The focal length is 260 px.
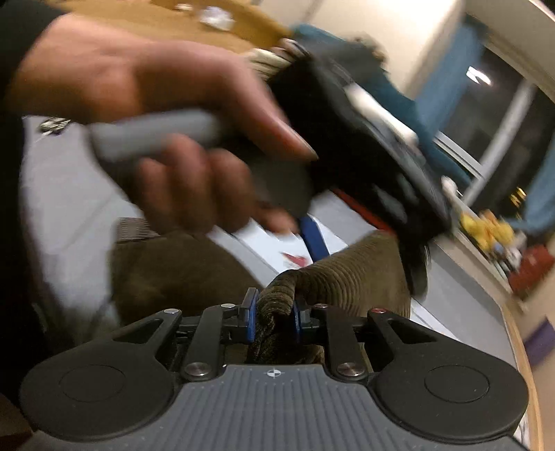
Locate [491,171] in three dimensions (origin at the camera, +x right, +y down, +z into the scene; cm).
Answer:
(181.0, -51.5, 160.4)

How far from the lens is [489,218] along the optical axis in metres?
1.38

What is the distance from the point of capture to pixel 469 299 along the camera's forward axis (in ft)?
3.23

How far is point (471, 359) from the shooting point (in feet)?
0.17

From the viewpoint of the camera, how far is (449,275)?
3.543ft

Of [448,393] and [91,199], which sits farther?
[91,199]

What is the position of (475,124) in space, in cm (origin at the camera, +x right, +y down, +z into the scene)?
(168.9, -92.2, 159.9)

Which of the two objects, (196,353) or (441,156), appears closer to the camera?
(196,353)

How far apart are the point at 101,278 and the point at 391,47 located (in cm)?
169.8

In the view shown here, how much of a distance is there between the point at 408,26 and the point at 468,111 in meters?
1.05

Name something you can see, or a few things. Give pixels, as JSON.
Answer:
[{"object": "pants", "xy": [347, 277]}]

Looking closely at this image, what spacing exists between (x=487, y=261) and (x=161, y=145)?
67.05 inches

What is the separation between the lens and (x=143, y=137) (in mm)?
102

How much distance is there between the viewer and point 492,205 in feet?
5.40

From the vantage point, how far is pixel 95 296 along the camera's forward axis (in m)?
0.30

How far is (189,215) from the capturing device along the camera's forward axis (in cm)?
12.4

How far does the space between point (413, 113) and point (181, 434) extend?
1.28 meters

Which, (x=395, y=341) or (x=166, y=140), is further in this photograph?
(x=166, y=140)
